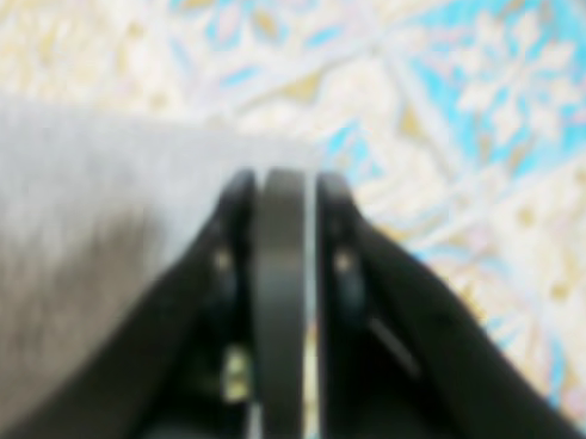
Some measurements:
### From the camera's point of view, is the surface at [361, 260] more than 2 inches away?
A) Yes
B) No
A

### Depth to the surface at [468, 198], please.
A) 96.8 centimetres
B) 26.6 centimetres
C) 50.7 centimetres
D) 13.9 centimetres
B

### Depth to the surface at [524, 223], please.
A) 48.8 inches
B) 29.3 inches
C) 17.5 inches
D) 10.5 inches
D

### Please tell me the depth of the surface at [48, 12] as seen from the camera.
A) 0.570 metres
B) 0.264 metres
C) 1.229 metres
B

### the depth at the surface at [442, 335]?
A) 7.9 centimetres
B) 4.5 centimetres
A

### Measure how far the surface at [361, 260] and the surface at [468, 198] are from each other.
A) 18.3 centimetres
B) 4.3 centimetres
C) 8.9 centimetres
A

